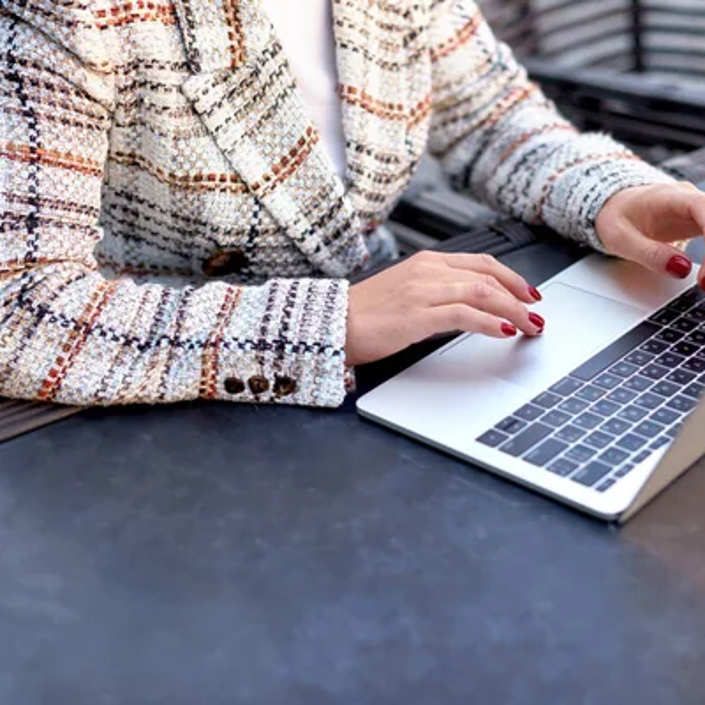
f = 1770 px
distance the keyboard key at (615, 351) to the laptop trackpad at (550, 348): 0.05 meters.
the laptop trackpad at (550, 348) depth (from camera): 1.42 meters.
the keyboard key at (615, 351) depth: 1.41 meters.
